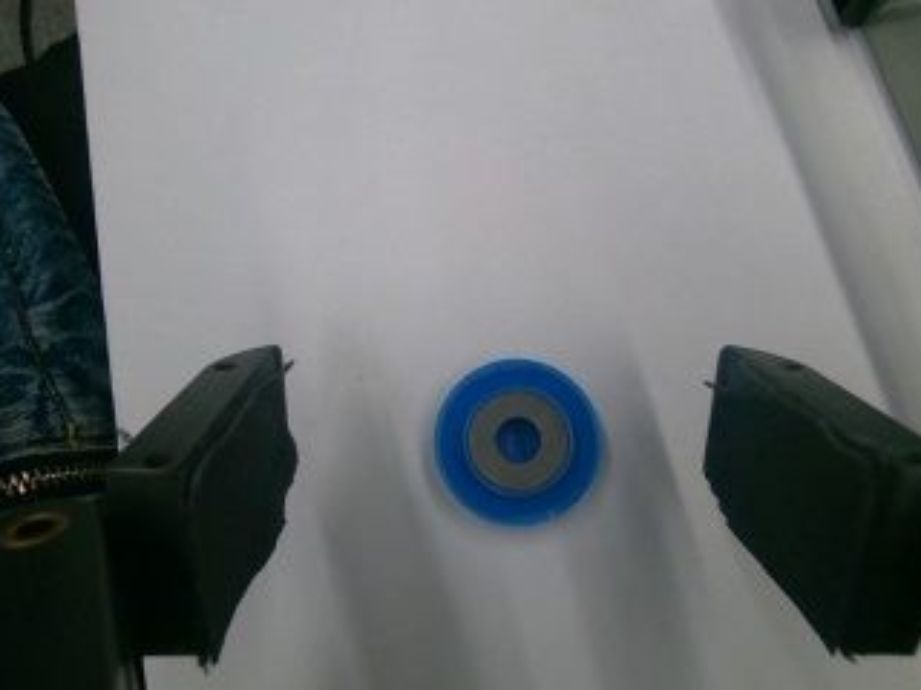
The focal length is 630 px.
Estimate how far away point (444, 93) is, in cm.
13.3
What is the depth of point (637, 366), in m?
0.119
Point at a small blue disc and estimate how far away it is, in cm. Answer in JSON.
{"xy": [516, 429], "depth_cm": 11.3}
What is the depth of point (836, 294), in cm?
12.0
